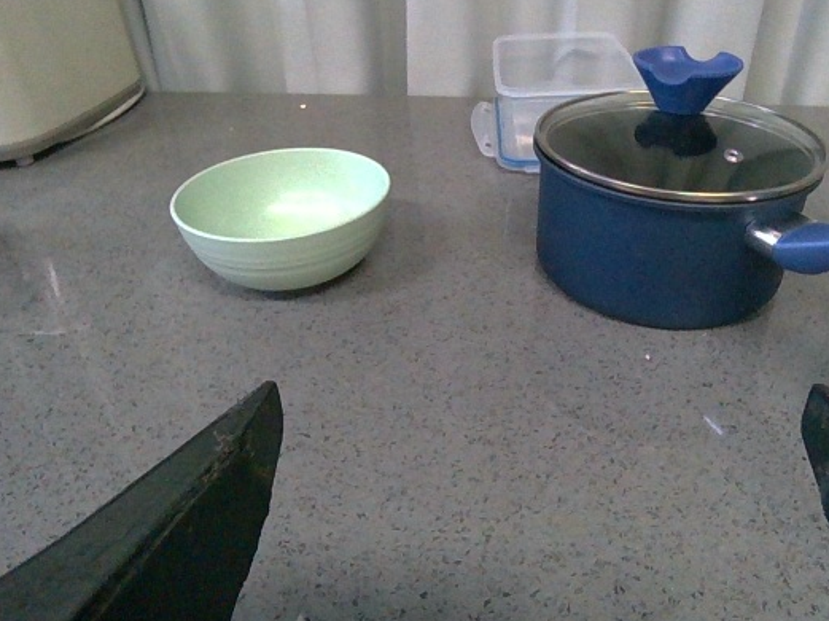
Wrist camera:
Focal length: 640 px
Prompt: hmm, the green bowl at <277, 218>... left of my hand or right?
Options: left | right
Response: left

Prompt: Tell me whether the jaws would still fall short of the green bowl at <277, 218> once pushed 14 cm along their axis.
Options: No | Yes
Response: Yes

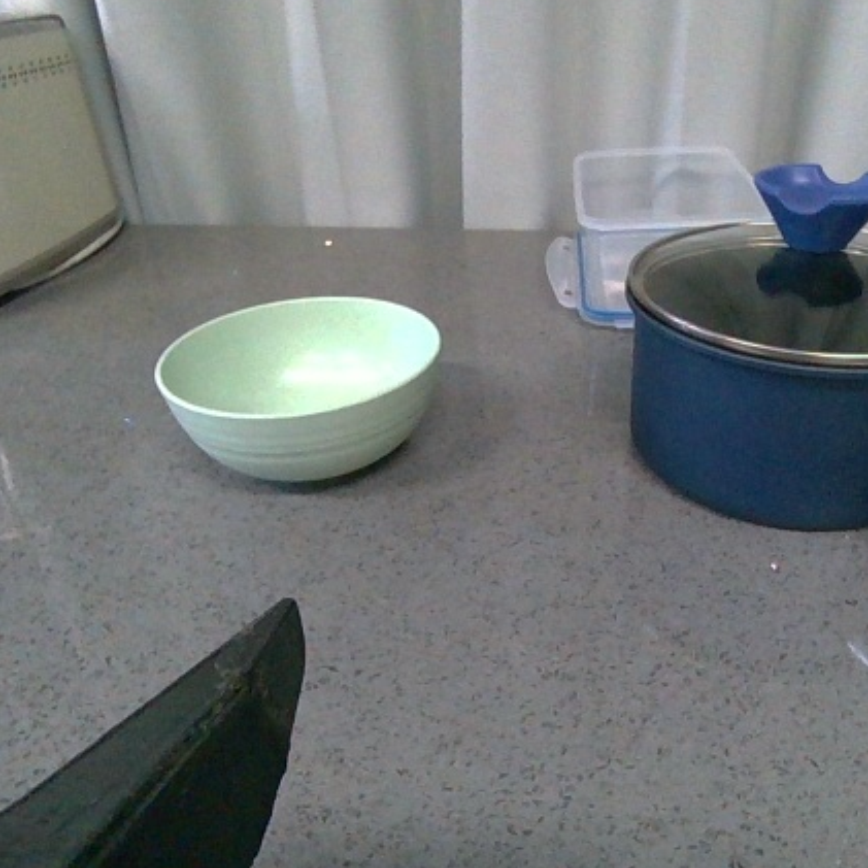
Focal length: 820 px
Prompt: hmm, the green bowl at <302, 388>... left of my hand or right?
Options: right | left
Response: left

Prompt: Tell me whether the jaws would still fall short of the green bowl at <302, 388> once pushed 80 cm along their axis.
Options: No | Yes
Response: No

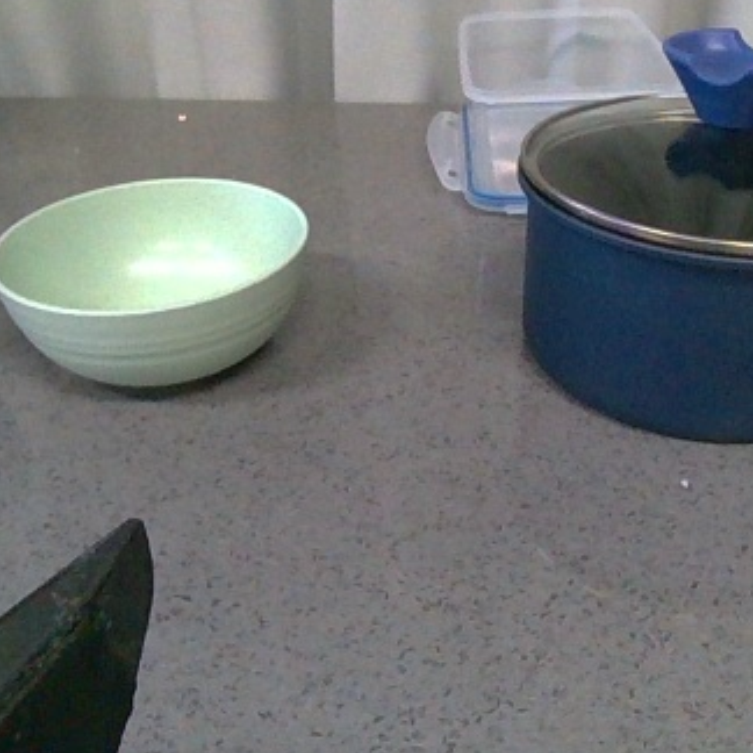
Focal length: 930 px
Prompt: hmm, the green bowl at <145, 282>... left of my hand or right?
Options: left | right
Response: left

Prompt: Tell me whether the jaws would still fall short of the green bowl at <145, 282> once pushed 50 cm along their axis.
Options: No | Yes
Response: No

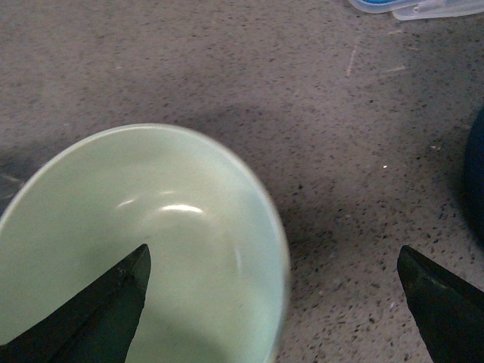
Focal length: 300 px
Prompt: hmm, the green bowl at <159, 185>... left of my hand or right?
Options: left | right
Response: left

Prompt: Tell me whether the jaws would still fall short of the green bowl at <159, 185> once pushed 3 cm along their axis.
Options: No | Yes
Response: Yes

